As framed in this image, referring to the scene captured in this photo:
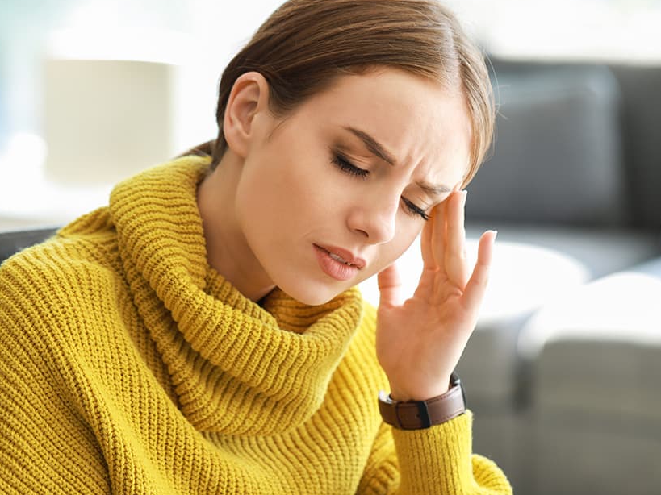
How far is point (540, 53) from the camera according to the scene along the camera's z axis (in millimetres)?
3826

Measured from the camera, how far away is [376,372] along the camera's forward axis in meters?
1.35

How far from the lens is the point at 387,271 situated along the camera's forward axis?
1321 mm

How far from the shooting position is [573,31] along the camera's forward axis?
4.40 meters

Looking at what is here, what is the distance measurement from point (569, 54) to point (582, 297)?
1415 mm

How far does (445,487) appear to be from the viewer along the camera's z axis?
4.09 feet

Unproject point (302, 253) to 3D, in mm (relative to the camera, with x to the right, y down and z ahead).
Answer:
(-29, 6, 1099)

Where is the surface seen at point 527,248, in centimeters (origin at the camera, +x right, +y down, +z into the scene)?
(59, 0, 318)

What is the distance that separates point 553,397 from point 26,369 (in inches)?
67.9

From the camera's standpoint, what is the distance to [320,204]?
3.53ft

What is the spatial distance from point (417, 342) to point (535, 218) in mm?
2382

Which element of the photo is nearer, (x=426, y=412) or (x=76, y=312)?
(x=76, y=312)

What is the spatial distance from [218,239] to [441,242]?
0.28 meters

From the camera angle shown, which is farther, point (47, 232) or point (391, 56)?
point (47, 232)

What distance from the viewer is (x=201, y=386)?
1122mm

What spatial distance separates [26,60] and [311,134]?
4153mm

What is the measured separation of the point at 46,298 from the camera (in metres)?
1.02

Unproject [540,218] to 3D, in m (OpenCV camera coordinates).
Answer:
(0.70, -0.10, 3.58)

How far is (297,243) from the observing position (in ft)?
3.61

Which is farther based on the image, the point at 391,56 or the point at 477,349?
the point at 477,349

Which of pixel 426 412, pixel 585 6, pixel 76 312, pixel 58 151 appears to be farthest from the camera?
pixel 585 6

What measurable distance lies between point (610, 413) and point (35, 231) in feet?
5.01

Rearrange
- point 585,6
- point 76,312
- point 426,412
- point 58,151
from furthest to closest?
1. point 585,6
2. point 58,151
3. point 426,412
4. point 76,312
